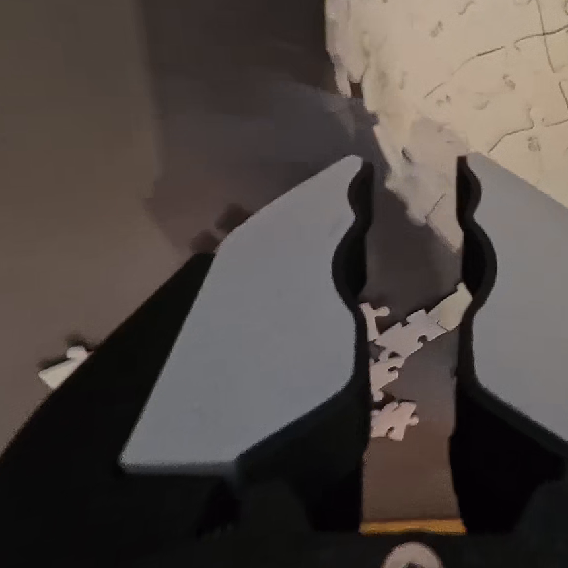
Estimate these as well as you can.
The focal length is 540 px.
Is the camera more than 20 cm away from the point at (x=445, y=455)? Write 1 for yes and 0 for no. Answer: 1
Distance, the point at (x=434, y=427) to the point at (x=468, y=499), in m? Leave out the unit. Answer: 0.099
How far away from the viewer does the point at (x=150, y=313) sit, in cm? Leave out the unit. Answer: 9.1
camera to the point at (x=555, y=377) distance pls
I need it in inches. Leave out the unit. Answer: 2.7
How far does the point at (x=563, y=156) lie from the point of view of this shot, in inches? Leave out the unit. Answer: 6.2
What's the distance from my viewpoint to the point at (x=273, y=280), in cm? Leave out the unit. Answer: 9.2
